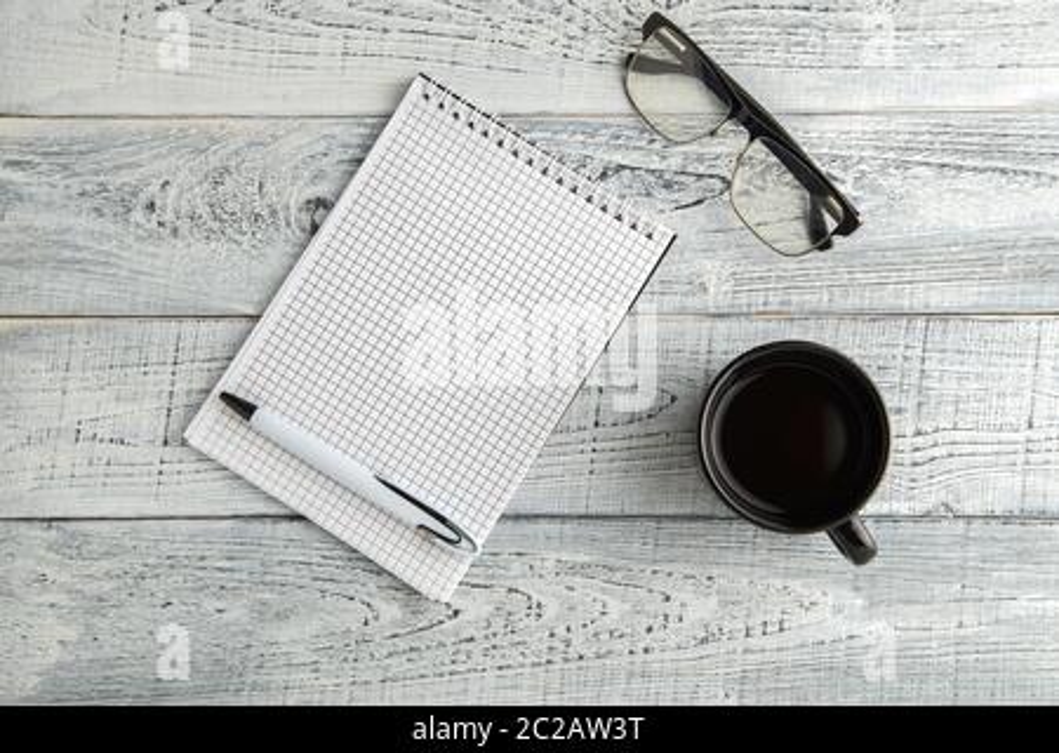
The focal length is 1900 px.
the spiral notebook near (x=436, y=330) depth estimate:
91 centimeters.
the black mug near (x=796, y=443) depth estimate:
88 centimeters.
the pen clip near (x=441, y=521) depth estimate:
89 centimeters.
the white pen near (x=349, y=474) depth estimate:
89 centimeters.
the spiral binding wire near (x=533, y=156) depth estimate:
91 centimeters.
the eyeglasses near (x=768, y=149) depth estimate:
90 centimeters.
